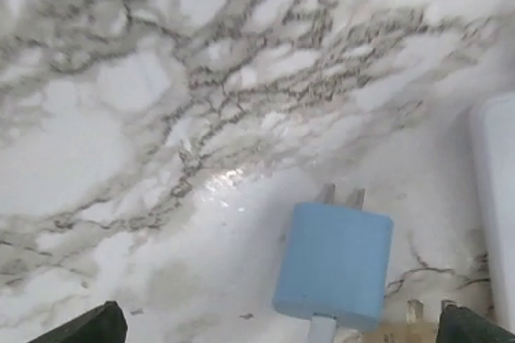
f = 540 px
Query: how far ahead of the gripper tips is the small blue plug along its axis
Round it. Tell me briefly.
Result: 5 cm from the fingertips.
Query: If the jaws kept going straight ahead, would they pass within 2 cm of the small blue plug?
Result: No.
